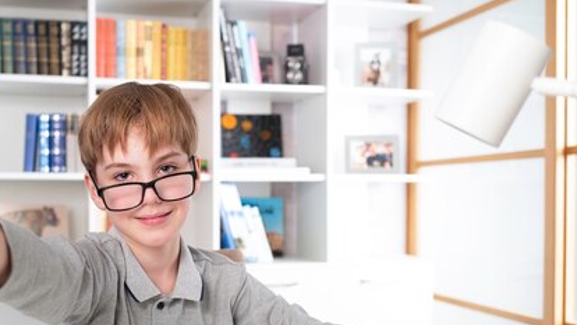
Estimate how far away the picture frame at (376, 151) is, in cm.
333.8
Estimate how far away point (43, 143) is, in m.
2.875
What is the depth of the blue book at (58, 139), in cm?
289.3
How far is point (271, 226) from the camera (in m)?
3.299
